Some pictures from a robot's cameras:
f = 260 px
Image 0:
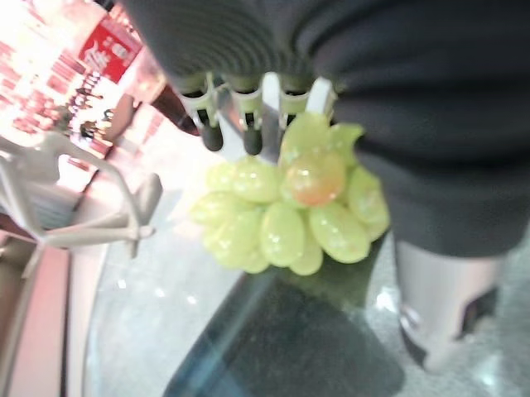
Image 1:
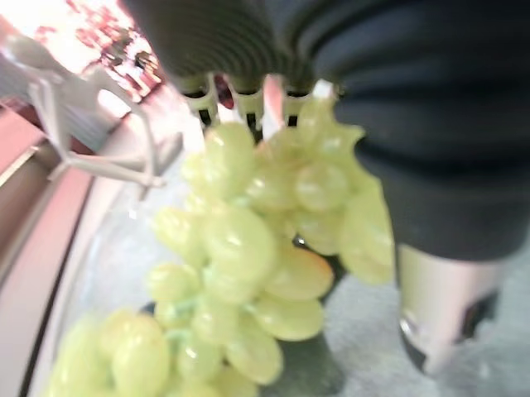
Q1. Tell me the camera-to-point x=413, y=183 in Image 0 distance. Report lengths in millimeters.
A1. 52 millimeters

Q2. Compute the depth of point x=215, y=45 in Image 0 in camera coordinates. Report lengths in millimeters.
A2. 73 millimeters

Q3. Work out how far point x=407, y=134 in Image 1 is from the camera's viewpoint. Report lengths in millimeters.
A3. 49 millimeters

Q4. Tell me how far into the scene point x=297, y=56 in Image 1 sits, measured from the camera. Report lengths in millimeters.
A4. 60 millimeters

